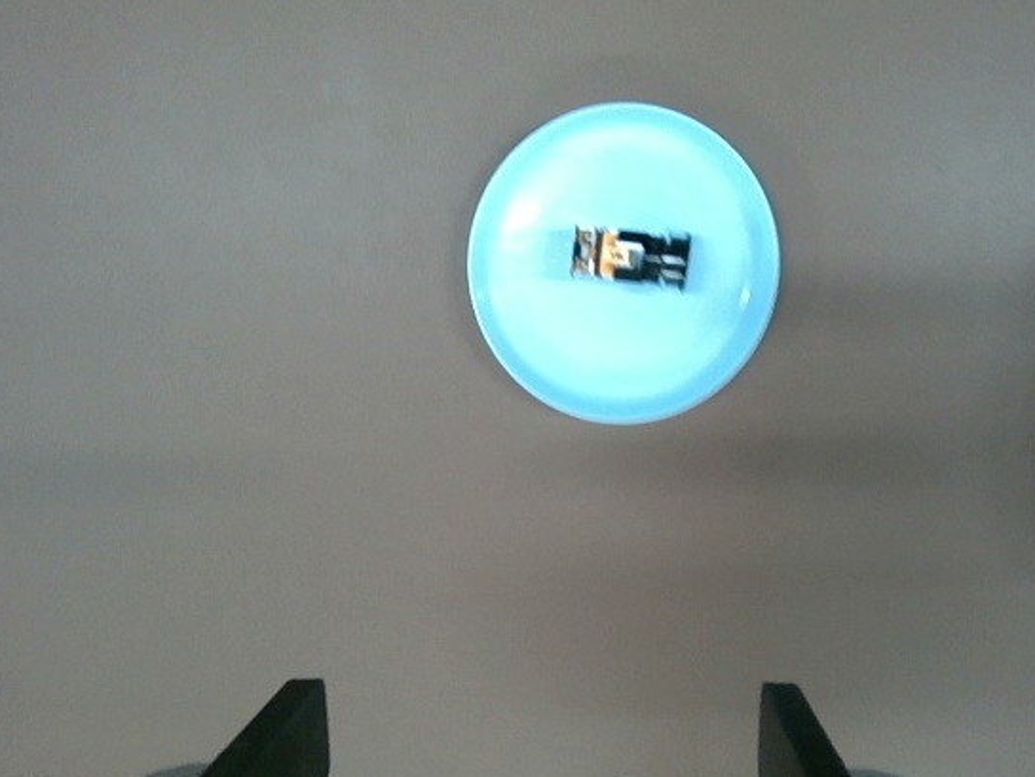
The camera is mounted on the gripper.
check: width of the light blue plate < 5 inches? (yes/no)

No.

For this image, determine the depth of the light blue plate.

Roughly 18.4 inches.

